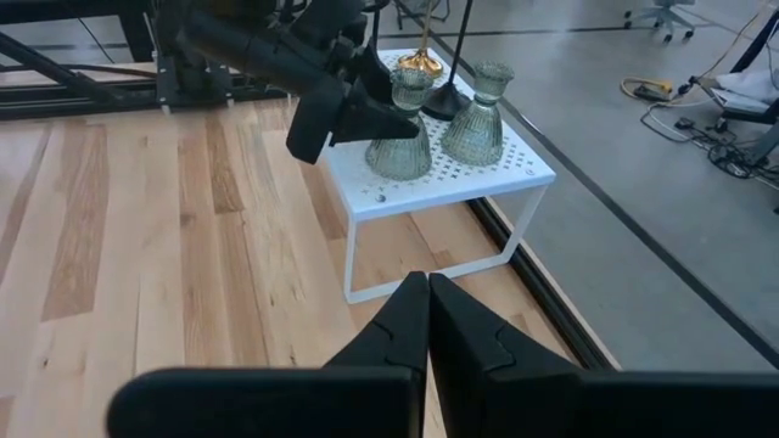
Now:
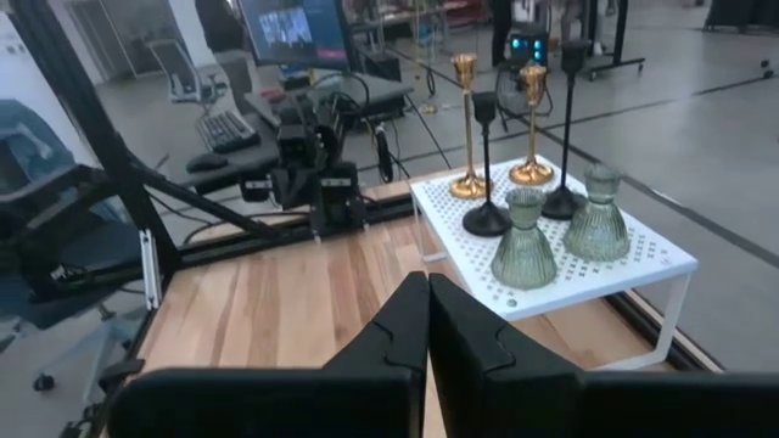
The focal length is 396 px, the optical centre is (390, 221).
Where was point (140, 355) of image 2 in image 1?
out of view
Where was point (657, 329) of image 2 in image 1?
[507, 235]
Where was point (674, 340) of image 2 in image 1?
[520, 246]
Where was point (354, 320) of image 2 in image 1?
[206, 206]
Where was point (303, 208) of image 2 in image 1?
[148, 67]
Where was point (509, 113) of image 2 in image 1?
[406, 10]
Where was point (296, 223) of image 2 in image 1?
[136, 84]
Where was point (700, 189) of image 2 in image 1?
[556, 119]
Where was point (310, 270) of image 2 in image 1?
[154, 144]
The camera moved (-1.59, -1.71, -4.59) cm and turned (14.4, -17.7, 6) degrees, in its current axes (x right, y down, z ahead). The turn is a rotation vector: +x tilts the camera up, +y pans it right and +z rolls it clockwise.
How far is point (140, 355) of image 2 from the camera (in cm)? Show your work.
Same point in image 1: out of view, so can't triangulate
Depth ≈ 62.5 cm
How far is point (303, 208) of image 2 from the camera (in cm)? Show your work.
Same point in image 1: (148, 67)
Lens distortion: small
Corrected for the turn = (148, 67) rotated by (-14.4, 17.7, -6) degrees = (294, 201)
Shift in x = 294 - 303 = -9 px, too small to triangulate
Depth ≈ 96.6 cm
